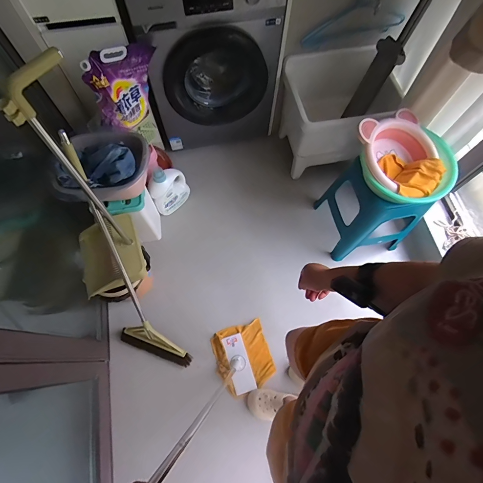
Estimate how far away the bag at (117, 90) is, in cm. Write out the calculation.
Edge pixels: (130, 43), (130, 129)
Actual size ≈ 34.6 cm
Size in the image = 129 - 43 = 86 px
Focal length ≈ 300 px
Depth = focal length * actual size / size in the image = 300 * 34.6 / 86 = 120.7 cm
